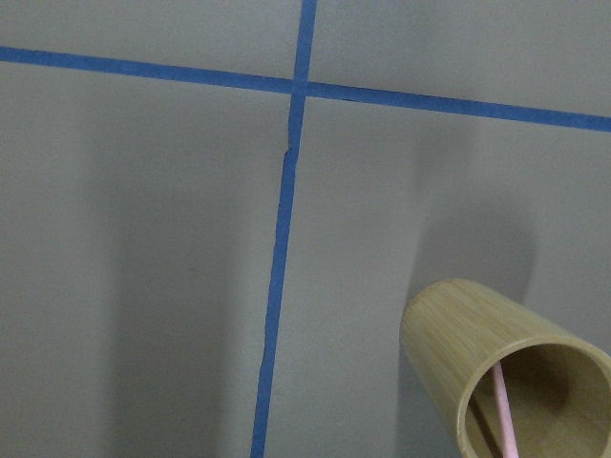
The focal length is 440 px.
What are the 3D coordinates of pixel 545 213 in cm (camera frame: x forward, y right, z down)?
(31.8, 17.2, -1.0)

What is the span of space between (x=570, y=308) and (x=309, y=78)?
0.253 m

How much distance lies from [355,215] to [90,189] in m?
0.190

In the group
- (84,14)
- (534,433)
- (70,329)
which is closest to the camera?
(534,433)

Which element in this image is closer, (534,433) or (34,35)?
(534,433)

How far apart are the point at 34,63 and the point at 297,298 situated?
9.74 inches

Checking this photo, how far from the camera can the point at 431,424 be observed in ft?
1.093

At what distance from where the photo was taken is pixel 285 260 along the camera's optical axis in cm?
32.1

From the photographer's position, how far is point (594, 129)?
1.026 feet

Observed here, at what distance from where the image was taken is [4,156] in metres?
0.312

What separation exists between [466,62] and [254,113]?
0.499 feet

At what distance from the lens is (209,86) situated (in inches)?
12.14

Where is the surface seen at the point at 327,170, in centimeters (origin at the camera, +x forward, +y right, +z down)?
(31.5, 1.5, -4.1)

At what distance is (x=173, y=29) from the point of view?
305 millimetres

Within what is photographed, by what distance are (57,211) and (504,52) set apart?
0.335 m

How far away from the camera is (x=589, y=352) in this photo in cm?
20.2

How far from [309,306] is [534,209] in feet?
0.580

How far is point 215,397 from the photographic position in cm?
33.0

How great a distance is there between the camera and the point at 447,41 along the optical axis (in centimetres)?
30.7

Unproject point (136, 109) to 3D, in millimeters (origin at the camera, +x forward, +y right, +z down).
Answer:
(310, -120, -83)

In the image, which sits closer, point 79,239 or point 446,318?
point 446,318

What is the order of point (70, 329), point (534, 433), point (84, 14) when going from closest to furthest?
point (534, 433)
point (84, 14)
point (70, 329)
